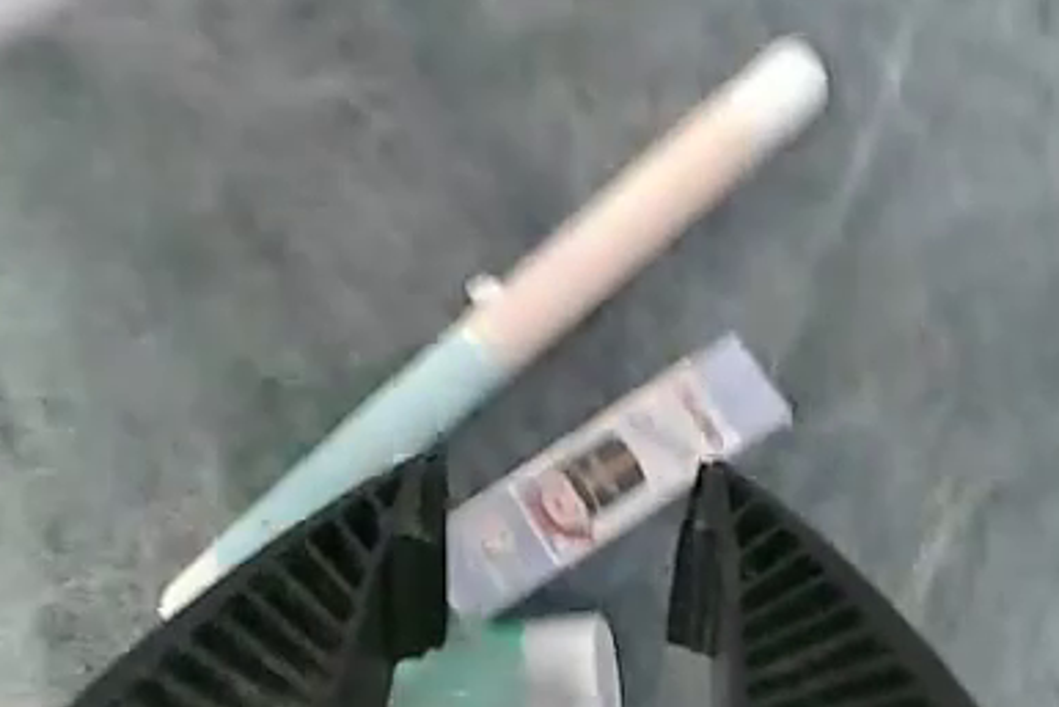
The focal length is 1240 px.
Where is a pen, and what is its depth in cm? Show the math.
Pixel: (579, 259)
Opposite edges: (159, 605), (820, 57)
Span in pixels = sqrt((820 - 159)^2 + (605 - 57)^2) = 859 px
True span: about 14.7 cm
Distance from the camera = focal length * true span / span in pixels = 1240 * 14.7 / 859 = 21.2 cm
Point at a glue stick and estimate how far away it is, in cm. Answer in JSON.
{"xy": [625, 466], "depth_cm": 19.3}
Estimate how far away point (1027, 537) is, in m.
0.19
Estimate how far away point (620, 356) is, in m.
0.21
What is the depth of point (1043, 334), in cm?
19.2
